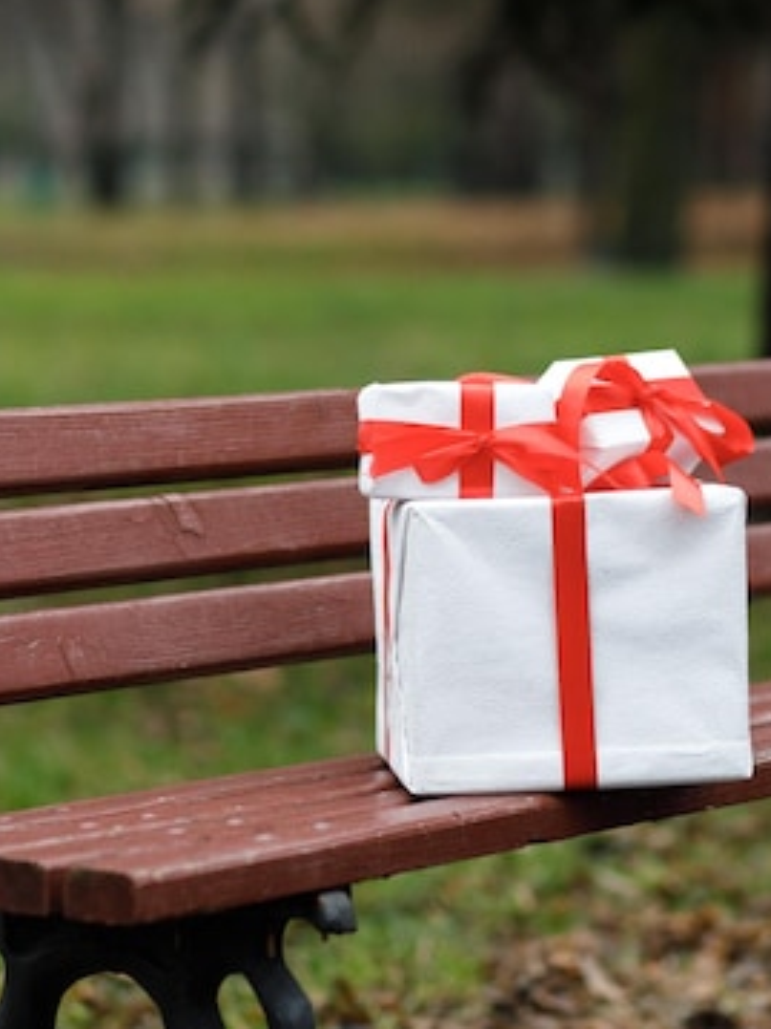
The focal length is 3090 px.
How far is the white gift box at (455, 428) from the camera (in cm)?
348.0
